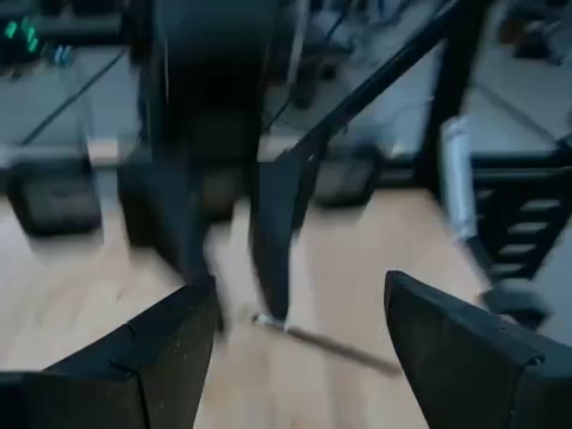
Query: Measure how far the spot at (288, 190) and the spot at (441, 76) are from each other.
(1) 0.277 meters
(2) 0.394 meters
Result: (2)
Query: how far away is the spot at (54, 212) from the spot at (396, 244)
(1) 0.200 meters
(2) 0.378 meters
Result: (2)
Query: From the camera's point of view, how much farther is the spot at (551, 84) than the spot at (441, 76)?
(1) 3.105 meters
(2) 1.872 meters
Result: (1)
